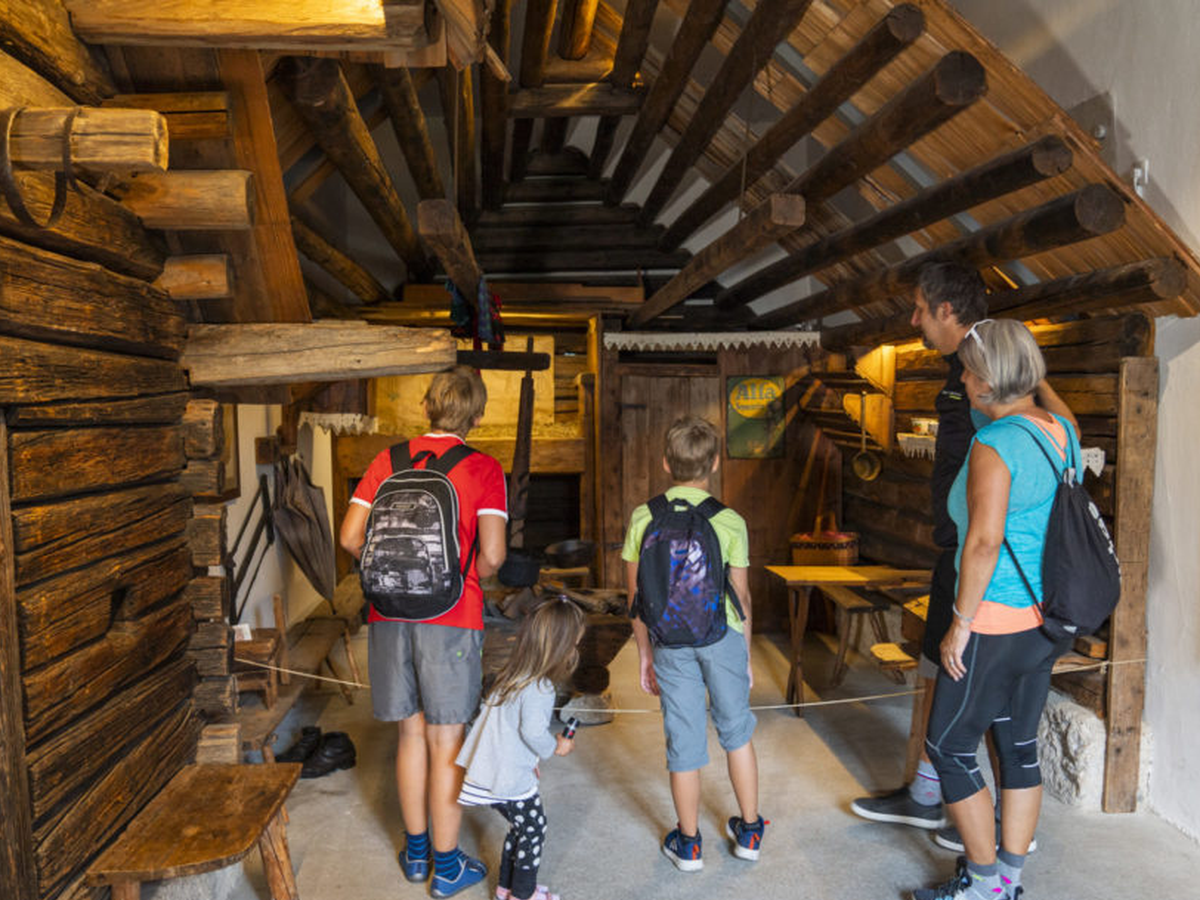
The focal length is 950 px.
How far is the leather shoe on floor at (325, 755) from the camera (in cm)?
482.8
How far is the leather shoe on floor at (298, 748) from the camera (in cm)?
488.3
